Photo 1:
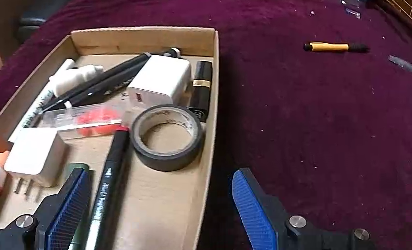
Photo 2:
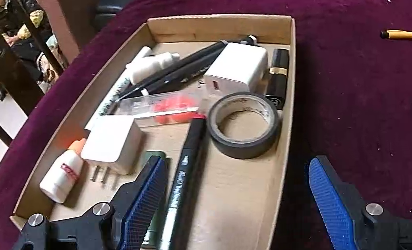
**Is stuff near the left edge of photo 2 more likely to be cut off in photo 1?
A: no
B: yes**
B

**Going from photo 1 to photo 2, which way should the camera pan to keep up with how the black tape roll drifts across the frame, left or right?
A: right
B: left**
A

